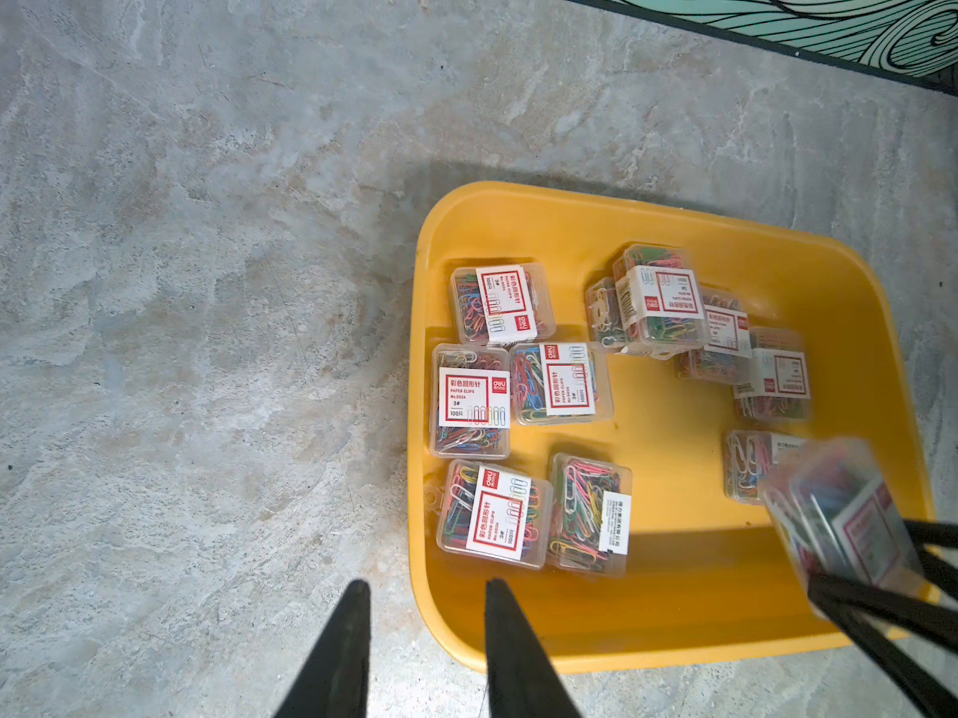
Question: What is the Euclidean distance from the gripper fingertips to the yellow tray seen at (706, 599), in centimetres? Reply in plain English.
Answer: The gap from the gripper tips to the yellow tray seen at (706, 599) is around 27.0 centimetres.

